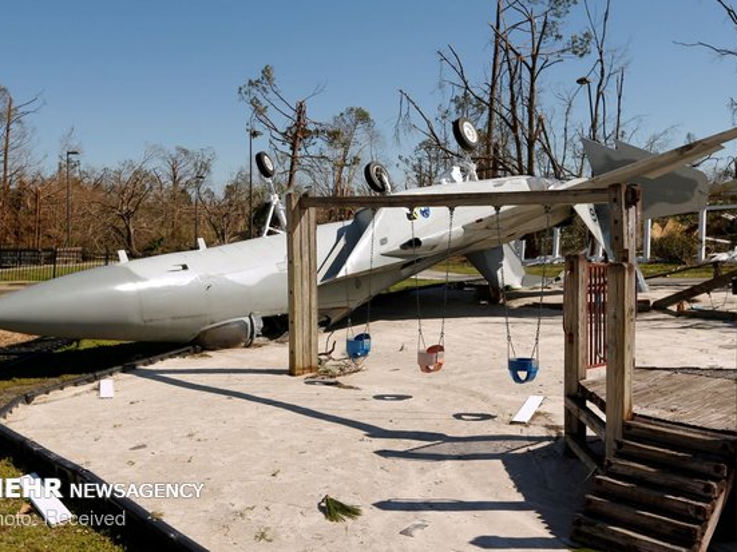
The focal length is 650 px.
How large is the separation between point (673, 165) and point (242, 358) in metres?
7.81

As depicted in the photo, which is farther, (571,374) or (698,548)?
(571,374)

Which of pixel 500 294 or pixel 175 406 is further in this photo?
pixel 500 294

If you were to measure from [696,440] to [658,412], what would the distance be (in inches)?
21.6

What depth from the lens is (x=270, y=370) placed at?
10530 mm

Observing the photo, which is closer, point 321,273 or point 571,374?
point 571,374

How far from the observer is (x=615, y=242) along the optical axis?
6483 mm

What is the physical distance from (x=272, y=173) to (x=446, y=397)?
25.0 feet

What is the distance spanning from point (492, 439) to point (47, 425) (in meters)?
4.99

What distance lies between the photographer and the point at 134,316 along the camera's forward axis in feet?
34.4

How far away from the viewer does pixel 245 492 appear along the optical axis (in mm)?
5499

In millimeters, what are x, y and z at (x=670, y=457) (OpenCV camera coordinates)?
(2118, 1274, 4588)

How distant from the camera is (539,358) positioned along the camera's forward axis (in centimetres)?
1144

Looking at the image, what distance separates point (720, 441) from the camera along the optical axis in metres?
4.47

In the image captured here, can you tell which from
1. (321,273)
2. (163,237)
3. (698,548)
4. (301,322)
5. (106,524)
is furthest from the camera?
(163,237)

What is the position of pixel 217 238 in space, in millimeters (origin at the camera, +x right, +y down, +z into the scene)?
(-11305, -2800, 48957)

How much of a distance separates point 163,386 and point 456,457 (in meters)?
4.97

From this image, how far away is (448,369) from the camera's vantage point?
35.2 feet

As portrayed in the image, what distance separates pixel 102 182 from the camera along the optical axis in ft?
182

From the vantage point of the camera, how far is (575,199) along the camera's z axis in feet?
24.0

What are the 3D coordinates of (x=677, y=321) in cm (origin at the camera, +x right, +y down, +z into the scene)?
(740, 109, 1570)

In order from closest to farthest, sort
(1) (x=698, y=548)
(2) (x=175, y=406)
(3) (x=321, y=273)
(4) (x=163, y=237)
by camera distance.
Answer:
1. (1) (x=698, y=548)
2. (2) (x=175, y=406)
3. (3) (x=321, y=273)
4. (4) (x=163, y=237)

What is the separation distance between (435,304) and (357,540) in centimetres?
1531
